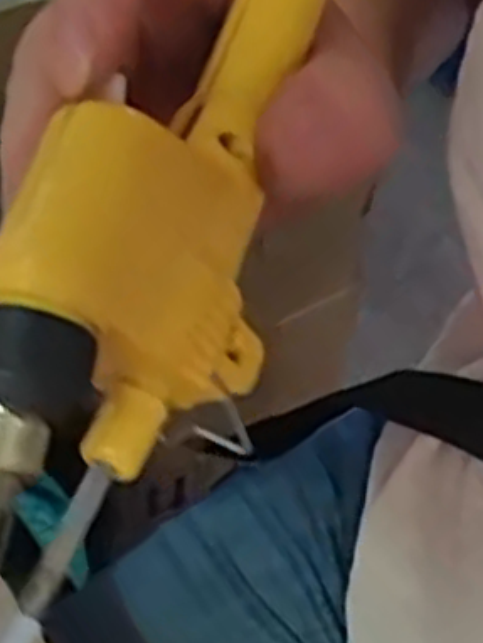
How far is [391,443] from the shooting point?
1.232ft

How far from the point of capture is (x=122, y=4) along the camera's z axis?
165 mm

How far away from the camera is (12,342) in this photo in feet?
0.479

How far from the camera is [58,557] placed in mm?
158

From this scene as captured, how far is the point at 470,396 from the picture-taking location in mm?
336

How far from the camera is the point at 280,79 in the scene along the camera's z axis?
0.190 m

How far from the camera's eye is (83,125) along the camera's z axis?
15.9cm

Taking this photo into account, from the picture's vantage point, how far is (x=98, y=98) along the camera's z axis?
0.162 meters

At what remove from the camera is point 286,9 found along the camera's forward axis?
0.198 metres
